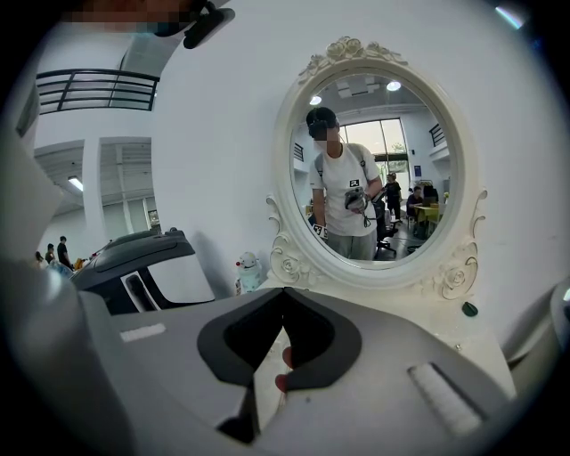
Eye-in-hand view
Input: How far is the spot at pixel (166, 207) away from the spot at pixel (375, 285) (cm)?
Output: 167.7
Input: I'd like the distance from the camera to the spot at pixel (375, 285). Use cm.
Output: 30.9
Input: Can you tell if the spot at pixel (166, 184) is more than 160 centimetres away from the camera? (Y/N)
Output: N
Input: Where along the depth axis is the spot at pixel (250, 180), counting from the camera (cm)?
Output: 49.3
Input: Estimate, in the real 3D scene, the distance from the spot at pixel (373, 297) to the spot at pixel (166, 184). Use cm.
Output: 157.7
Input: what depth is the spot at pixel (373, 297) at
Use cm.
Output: 32.6
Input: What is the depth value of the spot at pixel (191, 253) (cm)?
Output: 57.9
